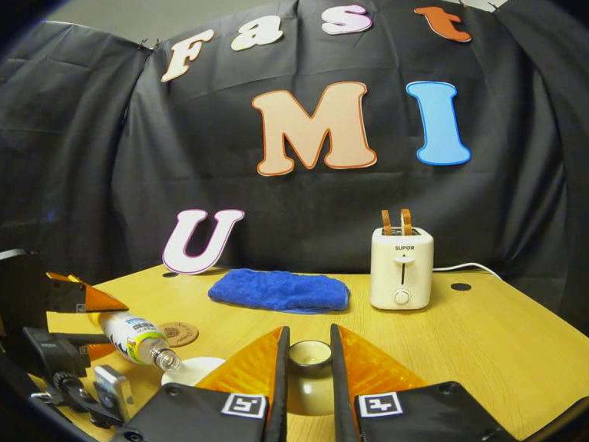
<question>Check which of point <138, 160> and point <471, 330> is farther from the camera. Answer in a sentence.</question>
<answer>The farther one is point <138, 160>.</answer>
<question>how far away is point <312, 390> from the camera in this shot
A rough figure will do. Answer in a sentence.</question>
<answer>Point <312, 390> sits about 9 centimeters away.</answer>
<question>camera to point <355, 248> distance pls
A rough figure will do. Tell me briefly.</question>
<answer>Estimated at 75 centimeters.</answer>
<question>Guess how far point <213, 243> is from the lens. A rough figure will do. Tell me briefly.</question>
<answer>Around 89 centimeters.</answer>
